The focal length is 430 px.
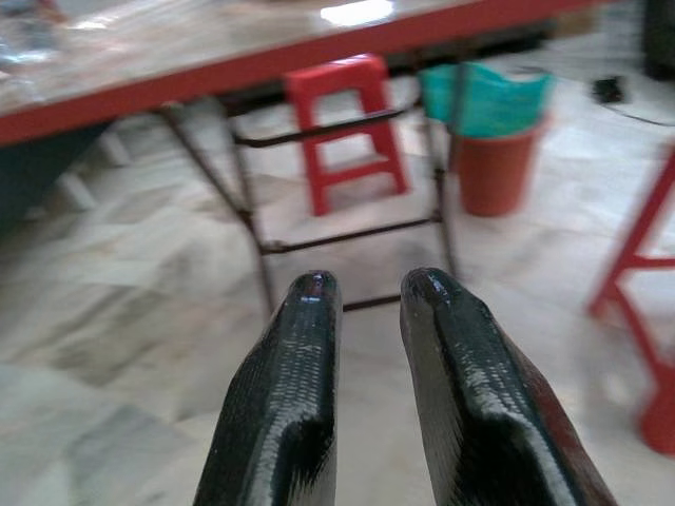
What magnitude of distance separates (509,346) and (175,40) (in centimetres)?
36.8

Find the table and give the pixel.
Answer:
[359,12]

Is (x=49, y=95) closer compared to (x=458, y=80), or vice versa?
(x=49, y=95)

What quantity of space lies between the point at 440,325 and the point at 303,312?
2.3 centimetres

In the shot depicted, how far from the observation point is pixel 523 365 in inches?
2.50

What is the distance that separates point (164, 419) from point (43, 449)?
262mm

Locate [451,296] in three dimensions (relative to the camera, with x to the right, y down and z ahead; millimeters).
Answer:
(20, 8, 78)

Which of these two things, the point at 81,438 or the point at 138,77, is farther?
the point at 81,438

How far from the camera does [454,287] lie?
82 mm

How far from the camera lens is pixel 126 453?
2.845ft

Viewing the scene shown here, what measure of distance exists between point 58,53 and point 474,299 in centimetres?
44.7

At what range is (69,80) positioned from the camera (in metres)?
0.305

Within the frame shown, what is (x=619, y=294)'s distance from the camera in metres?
0.825

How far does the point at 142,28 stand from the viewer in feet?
1.302

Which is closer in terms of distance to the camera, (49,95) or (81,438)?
(49,95)

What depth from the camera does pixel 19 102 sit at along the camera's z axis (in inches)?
11.49

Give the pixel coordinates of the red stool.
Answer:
(342, 79)

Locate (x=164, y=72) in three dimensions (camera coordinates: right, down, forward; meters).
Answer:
(-0.118, -0.120, 0.284)

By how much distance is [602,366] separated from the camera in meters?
0.843
